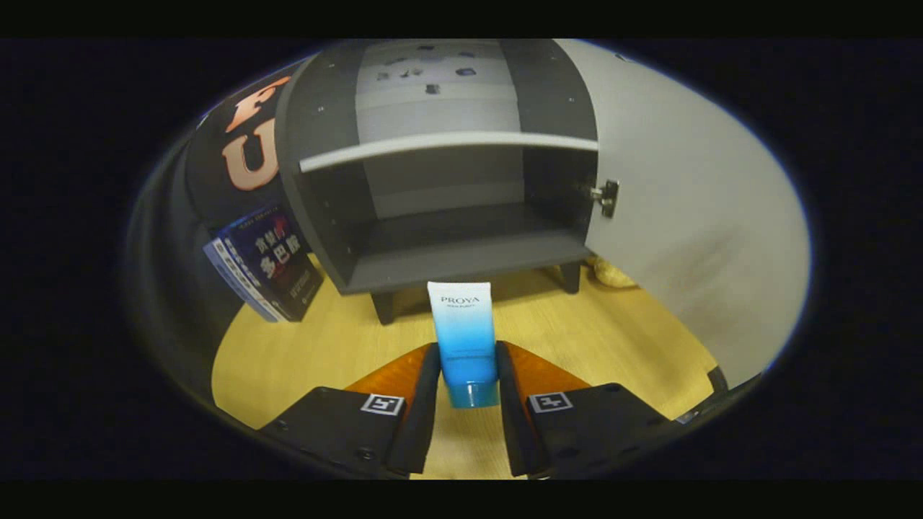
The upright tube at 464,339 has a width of 3.6cm.
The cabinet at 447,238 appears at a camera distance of 50.0cm.
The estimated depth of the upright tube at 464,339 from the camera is 14.2cm.
